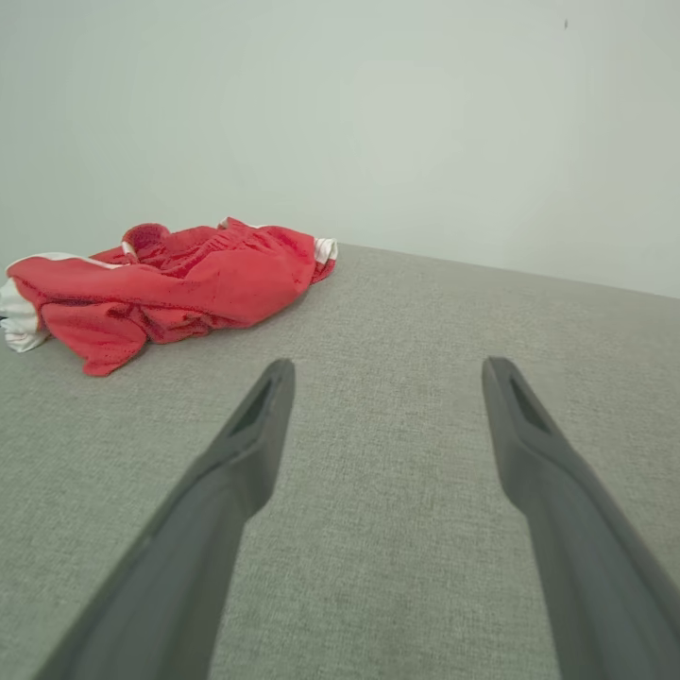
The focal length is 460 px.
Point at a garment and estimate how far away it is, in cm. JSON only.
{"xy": [199, 280], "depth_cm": 28.5}
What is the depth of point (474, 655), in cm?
17.5
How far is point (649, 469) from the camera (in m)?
0.246
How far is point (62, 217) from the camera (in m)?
0.716
